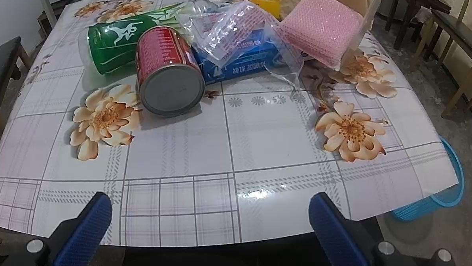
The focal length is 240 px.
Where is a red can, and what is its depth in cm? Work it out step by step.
Location: (171, 81)
Edges: (137, 77), (197, 64)
Size in pixels = sqrt((197 - 137)**2 + (77 - 64)**2) = 61 px
Actual size ~ 5.7 cm
Distance from the camera = focal length * actual size / size in pixels = 240 * 5.7 / 61 = 22.4 cm
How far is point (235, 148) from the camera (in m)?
0.23
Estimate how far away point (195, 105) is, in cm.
25.5
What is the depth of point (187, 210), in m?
0.19
